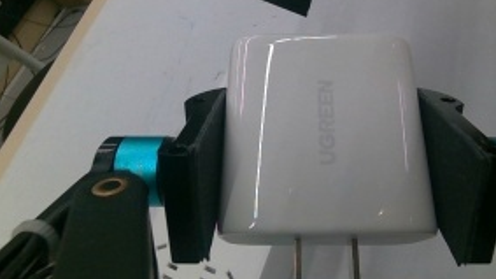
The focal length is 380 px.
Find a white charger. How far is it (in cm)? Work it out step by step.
Position in the image: (328, 179)
Edges: (225, 174), (428, 174)
Apparent size = 428 − 225 = 203 px
Real size ≈ 4.1 cm
Distance = focal length × real size / apparent size = 380 × 4.1 / 203 = 7.7 cm
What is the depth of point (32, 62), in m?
1.747
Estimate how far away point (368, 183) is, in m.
0.074
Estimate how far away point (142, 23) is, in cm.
44.2
